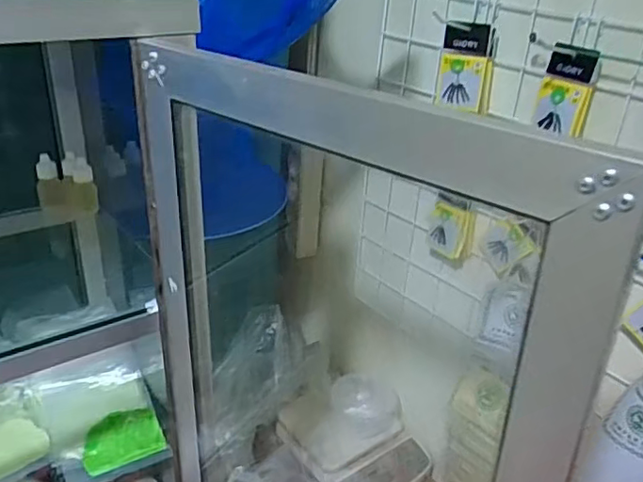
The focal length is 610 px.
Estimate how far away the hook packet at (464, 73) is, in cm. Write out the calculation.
Opposite edges: (471, 22), (461, 109)
Real size ≈ 9.8 cm
Apparent size = √((471 - 461)² + (109 - 22)²) = 88 px
Depth = focal length · real size / apparent size = 610 · 9.8 / 88 = 67.9 cm
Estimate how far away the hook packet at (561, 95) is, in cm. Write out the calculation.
Opposite edges: (576, 46), (554, 133)
Real size ≈ 9.1 cm
Apparent size = √((576 - 554)² + (133 - 46)²) = 90 px
Depth = focal length · real size / apparent size = 610 · 9.1 / 90 = 61.7 cm
